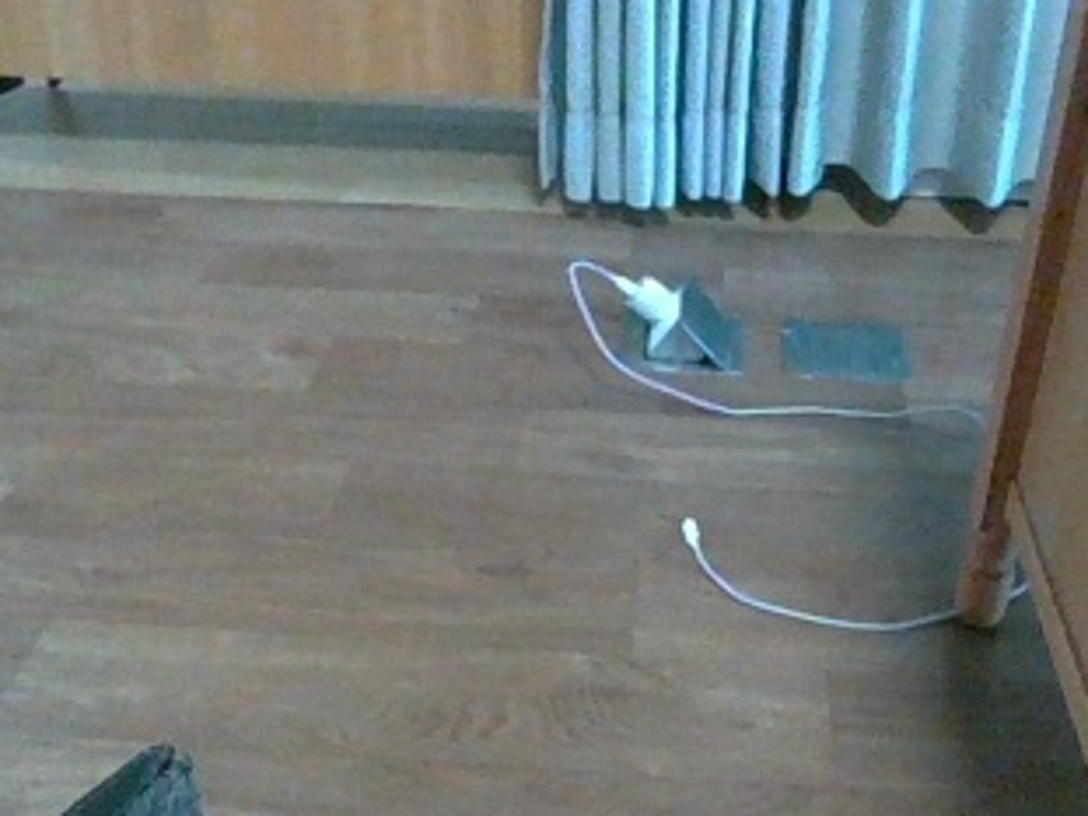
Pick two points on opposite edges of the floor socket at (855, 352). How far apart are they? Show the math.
Real size ≈ 12.5 cm
Edges: (780, 349), (906, 355)
Size in pixels = √((906 − 780)² + (355 − 349)²) = 126 px
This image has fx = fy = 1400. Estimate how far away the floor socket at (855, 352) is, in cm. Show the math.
Distance from the camera = focal length × real size ÷ size in pixels = 1400 × 12.5 ÷ 126 = 138.9 cm
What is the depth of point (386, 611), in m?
1.01
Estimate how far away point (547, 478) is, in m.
1.16
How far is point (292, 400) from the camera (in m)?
1.25
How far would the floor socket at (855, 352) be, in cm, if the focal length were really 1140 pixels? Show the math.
Distance from the camera = focal length × real size ÷ size in pixels = 1140 × 12.5 ÷ 126 = 113.1 cm
